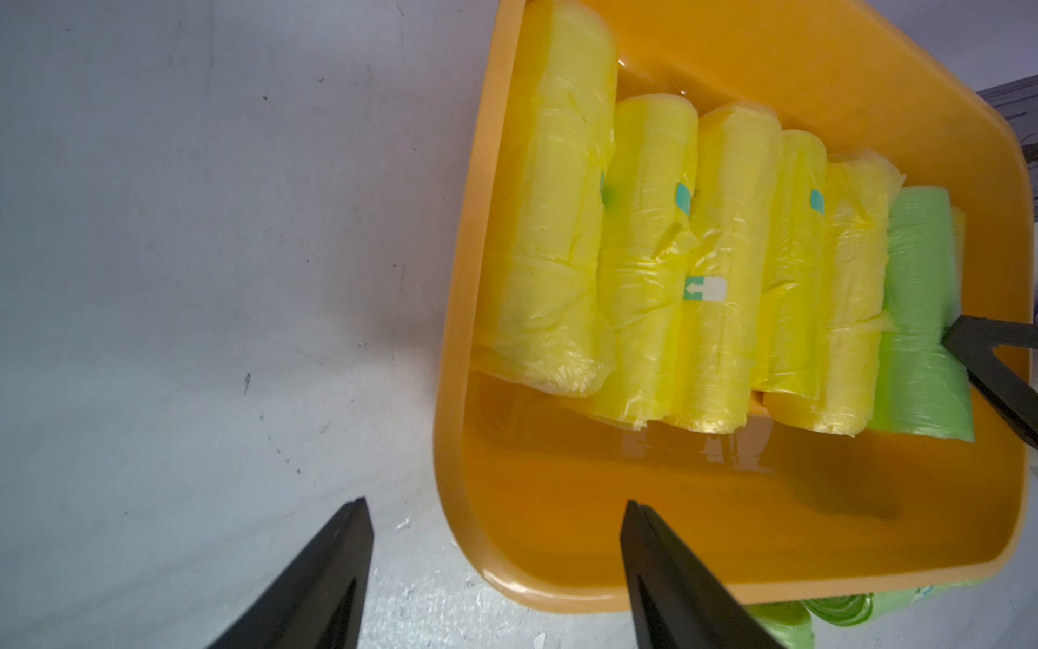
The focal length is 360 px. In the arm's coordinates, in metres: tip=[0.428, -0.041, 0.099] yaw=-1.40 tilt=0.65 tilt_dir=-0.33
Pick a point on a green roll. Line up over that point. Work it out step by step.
Green roll: pixel (924, 382)
Where the gripper would land: (455, 453)
Gap right in the picture ≈ 0.244 m
Gap up in the picture ≈ 0.027 m
Picture right, in the arm's axes = (cos(yaw), sin(yaw)) = (cos(-1.40), sin(-1.40)) = (0.170, -0.985)
Picture up, in the arm's axes = (-sin(yaw), cos(yaw)) = (0.985, 0.170)
Move = gap right * picture right + gap up * picture up = 0.244 * (0.170, -0.985) + 0.027 * (0.985, 0.170) = (0.068, -0.236) m
Goal = tip + move = (0.428, -0.041) + (0.068, -0.236) = (0.496, -0.277) m
Distance to move = sqrt(0.068^2 + (-0.236)^2) = 0.246 m
Lined up to begin with (within 0.02 m)? 0.246 >= 0.02, so no
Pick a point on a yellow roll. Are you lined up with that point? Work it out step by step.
Yellow roll: pixel (740, 131)
Where the gripper would land: (455, 453)
Gap right in the picture ≈ 0.117 m
Gap up in the picture ≈ 0.135 m
Picture right, in the arm's axes = (cos(yaw), sin(yaw)) = (cos(-1.40), sin(-1.40)) = (0.170, -0.985)
Picture up, in the arm's axes = (-sin(yaw), cos(yaw)) = (0.985, 0.170)
Move = gap right * picture right + gap up * picture up = 0.117 * (0.170, -0.985) + 0.135 * (0.985, 0.170) = (0.153, -0.092) m
Goal = tip + move = (0.428, -0.041) + (0.153, -0.092) = (0.581, -0.133) m
Distance to move = sqrt(0.153^2 + (-0.092)^2) = 0.179 m
Lined up (within 0.02 m)? 0.179 >= 0.02, so no
